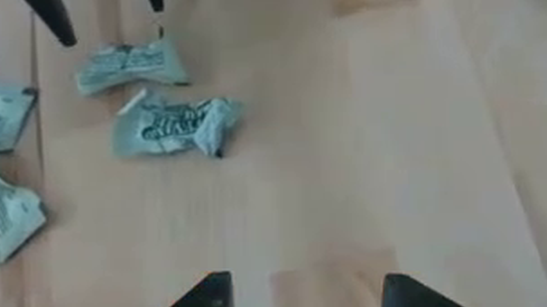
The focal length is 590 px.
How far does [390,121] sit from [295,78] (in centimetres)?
4.1

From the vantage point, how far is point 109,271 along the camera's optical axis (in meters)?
0.219

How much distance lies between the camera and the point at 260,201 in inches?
8.41

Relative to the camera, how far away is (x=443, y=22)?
22.1 cm

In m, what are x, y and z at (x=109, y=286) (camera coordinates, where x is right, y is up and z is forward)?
(-0.062, -0.050, 0.217)

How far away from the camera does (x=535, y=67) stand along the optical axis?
0.206 m

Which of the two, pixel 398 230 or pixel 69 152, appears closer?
pixel 398 230

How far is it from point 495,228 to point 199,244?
0.102 meters

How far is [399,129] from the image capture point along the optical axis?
210 mm

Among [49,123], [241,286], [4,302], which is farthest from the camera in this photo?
[49,123]

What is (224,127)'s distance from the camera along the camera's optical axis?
222 millimetres

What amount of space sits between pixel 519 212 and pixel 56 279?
0.170m

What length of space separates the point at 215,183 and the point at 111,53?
0.070 metres

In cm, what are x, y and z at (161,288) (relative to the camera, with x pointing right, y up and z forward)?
(-4.1, -5.0, 21.1)

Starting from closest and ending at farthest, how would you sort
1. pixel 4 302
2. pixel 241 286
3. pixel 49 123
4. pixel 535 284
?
pixel 535 284
pixel 241 286
pixel 4 302
pixel 49 123

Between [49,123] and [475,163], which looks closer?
[475,163]

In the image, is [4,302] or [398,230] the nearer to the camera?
[398,230]

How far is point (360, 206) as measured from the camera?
0.669 feet

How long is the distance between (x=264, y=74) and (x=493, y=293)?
0.115m

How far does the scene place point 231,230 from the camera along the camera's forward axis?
213mm

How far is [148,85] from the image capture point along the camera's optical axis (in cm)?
24.2

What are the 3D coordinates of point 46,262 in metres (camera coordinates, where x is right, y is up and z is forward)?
(-0.091, -0.044, 0.227)

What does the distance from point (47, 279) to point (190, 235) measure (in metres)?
0.061
